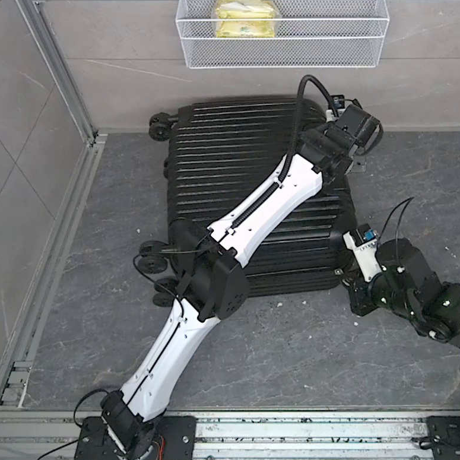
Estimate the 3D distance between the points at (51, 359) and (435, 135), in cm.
107.7
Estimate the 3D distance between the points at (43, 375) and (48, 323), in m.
0.10
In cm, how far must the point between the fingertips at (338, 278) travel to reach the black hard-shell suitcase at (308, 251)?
10.5
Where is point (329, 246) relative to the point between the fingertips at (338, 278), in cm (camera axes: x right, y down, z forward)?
-2.4, -7.1, -5.4
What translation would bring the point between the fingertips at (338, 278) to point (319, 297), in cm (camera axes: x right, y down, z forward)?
-2.8, 6.3, 8.3
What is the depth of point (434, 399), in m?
0.80
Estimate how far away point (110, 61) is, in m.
1.09
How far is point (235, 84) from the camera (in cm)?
115.1
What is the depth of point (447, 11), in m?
0.99
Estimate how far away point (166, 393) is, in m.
0.66
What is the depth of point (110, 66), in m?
1.10
